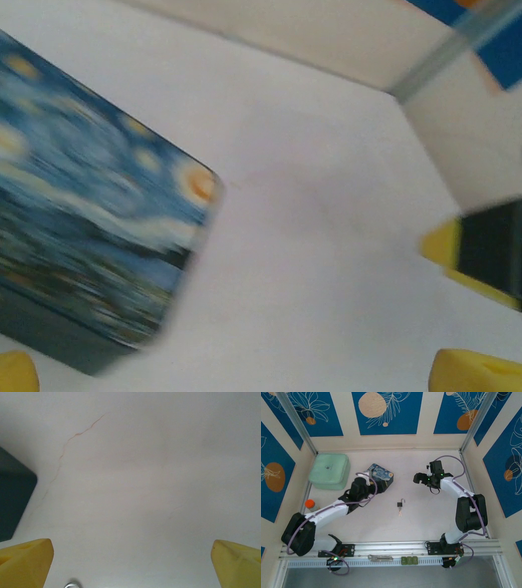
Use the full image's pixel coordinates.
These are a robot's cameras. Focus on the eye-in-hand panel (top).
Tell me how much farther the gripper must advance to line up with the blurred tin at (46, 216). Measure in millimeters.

94 millimeters more.

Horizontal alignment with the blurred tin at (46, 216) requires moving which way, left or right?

Going by the photo, left.

